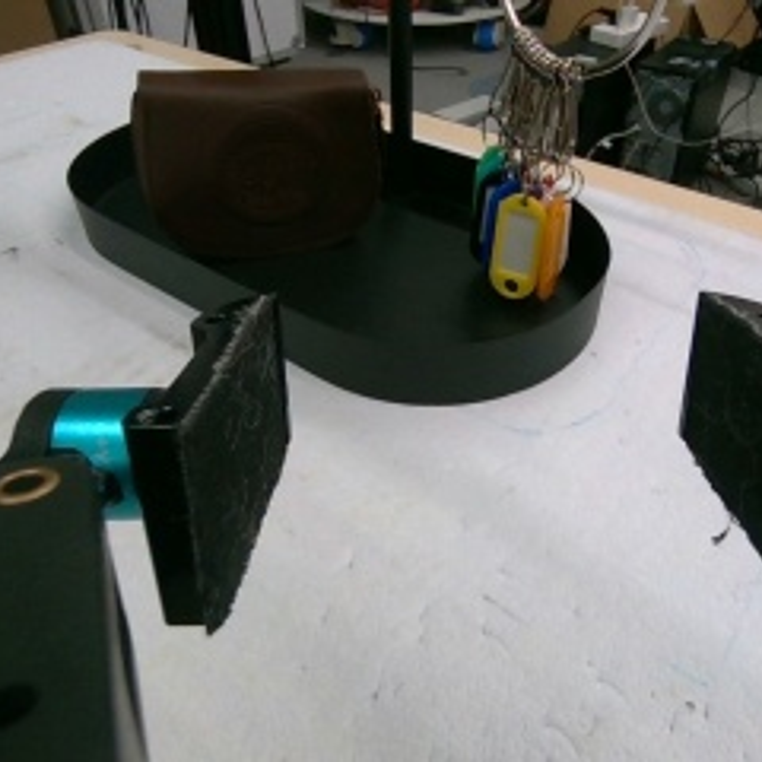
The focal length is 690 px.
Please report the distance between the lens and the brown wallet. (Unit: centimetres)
approx. 30.2 cm
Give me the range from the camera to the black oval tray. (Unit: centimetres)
approx. 30.4 cm
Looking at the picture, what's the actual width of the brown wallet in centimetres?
approx. 10.7 cm
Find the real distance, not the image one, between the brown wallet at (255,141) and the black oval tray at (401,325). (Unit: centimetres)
approx. 10.3 cm
